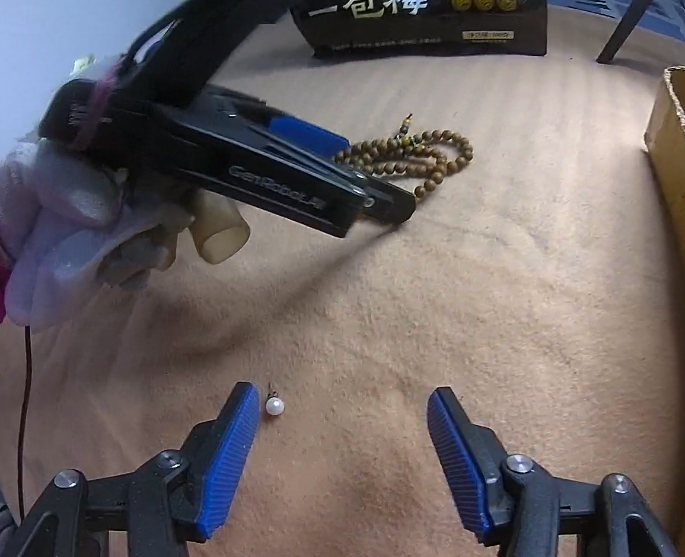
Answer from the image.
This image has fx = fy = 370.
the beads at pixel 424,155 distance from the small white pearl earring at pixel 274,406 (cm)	17
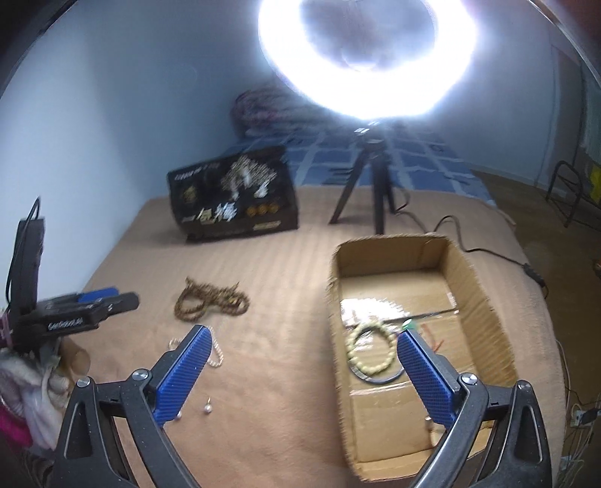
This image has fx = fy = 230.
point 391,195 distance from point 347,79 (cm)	23
